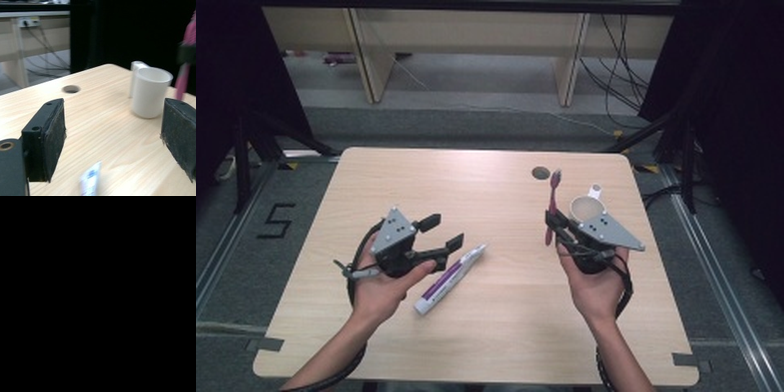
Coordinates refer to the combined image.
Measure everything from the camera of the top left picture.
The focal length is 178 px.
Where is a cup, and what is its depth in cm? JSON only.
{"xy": [150, 91], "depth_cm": 36.2}
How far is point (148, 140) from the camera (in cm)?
34.5
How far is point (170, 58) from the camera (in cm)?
102.2
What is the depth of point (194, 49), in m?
0.206
